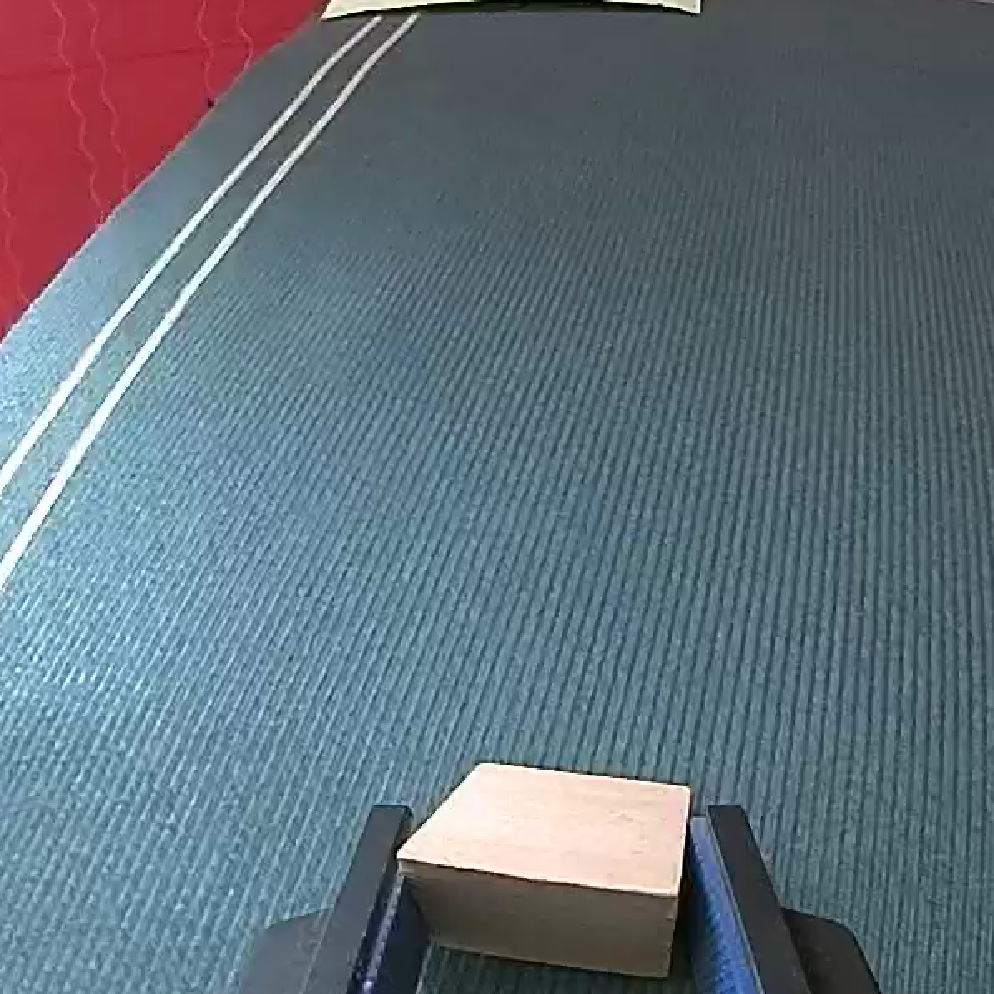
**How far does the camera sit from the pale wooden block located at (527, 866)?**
It's roughly 11 centimetres from the lens.

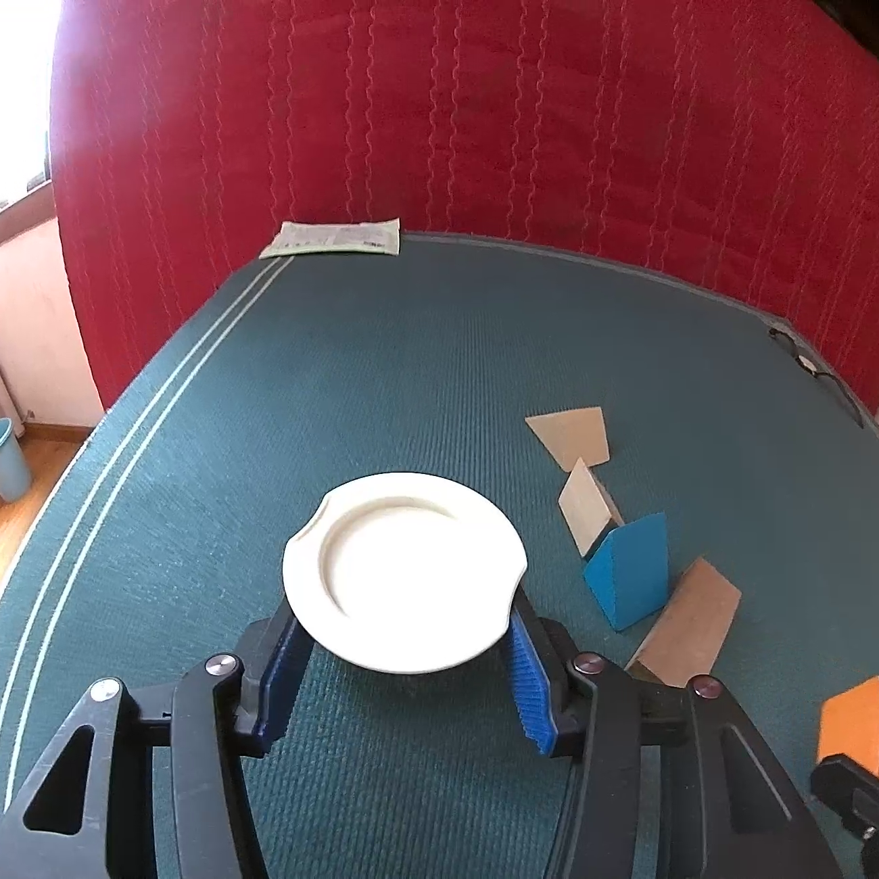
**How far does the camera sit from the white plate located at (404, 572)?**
It's roughly 11 centimetres from the lens.

